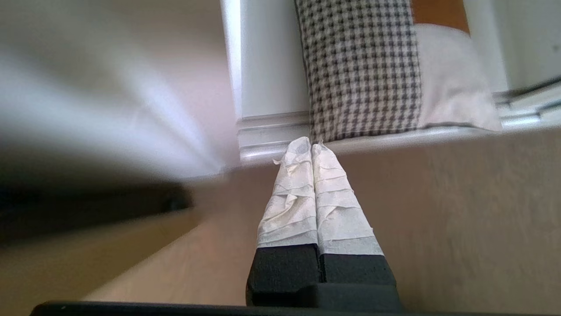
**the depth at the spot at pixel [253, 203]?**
roughly 29.7 in

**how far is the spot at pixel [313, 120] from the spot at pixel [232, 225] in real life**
roughly 13.4 in

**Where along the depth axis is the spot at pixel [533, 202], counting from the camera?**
roughly 34.3 in

